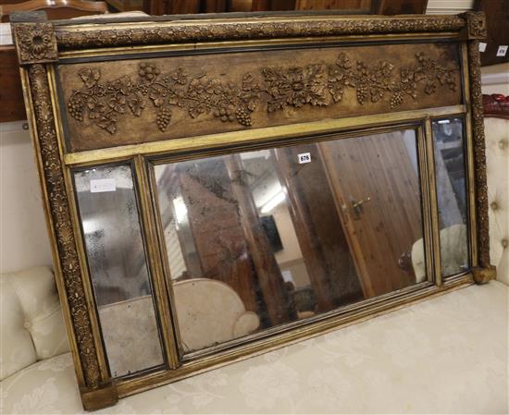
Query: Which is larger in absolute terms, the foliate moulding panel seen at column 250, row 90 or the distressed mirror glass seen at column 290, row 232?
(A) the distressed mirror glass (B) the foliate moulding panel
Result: B
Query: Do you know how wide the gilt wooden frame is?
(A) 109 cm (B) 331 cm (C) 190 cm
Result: A
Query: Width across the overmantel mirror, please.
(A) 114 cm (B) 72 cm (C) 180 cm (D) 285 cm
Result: A
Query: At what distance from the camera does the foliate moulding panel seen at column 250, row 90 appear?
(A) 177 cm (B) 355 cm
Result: A
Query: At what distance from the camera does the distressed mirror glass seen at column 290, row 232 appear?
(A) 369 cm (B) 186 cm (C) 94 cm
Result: B
